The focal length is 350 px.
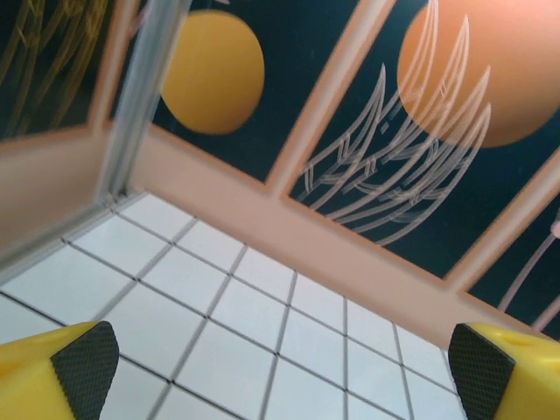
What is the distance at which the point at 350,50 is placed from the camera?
482mm

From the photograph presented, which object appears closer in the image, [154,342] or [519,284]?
[154,342]

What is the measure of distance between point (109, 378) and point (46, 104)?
0.392 metres

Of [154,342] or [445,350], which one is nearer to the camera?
[154,342]

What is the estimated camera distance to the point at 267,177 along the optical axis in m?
0.574

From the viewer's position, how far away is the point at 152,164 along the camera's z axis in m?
0.598

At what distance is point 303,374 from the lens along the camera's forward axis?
1.402 ft

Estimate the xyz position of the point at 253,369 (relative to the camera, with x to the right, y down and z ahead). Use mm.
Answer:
(-29, 183, 400)

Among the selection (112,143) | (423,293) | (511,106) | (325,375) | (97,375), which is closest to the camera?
(97,375)

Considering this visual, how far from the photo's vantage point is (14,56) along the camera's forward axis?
1.030 feet

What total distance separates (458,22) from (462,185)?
0.226 metres

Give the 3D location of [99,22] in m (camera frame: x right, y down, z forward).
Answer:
(-0.205, -0.218, 0.393)

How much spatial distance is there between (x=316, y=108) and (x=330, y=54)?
0.248 ft

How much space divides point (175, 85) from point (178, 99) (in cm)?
2.1

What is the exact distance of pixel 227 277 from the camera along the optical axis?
0.516 m

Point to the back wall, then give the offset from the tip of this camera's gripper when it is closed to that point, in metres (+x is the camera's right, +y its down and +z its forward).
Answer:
(351, 235), offset (0.122, 0.006, 0.495)

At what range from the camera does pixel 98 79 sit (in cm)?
44.1

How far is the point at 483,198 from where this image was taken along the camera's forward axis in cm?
52.9
